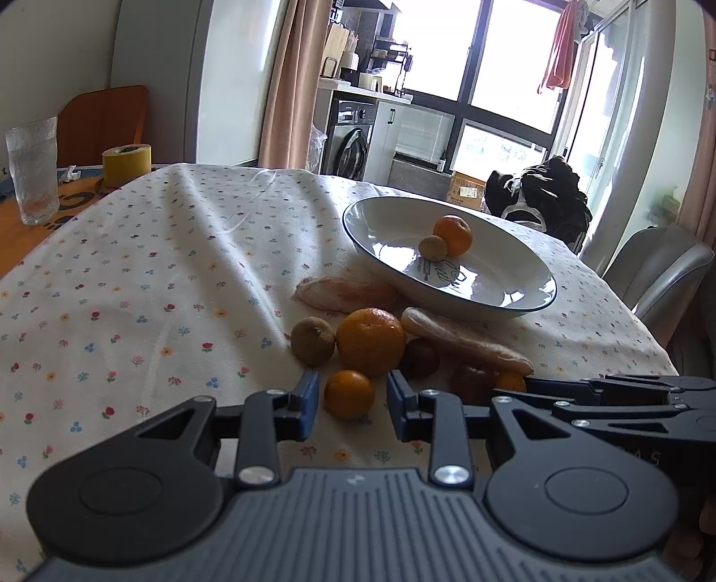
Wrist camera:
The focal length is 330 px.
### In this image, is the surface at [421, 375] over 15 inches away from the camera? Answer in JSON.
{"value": false}

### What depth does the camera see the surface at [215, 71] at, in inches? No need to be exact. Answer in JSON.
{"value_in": 29}

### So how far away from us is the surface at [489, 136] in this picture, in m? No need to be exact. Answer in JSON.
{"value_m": 2.39}

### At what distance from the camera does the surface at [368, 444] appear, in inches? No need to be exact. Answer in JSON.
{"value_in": 6}

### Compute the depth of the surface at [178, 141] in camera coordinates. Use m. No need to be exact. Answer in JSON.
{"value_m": 0.82}

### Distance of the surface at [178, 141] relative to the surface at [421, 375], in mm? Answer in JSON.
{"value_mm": 989}

